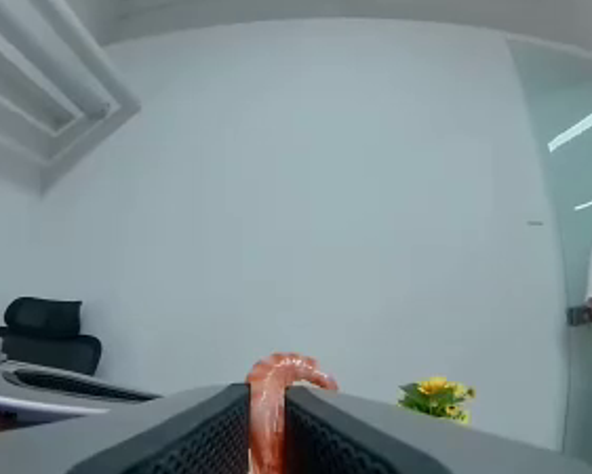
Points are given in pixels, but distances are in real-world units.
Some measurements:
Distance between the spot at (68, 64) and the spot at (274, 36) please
About 3.2 feet.

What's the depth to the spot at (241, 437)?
About 0.3 feet.

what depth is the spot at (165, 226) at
About 4.2 feet.

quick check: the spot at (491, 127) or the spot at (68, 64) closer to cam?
The spot at (68, 64).

